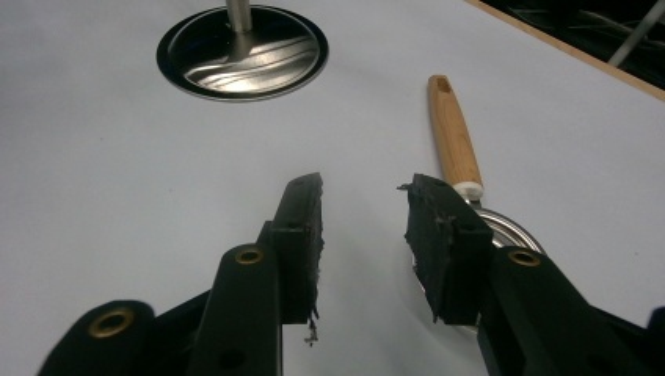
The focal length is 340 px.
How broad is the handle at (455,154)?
0.021 m

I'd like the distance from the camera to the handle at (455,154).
0.216 m

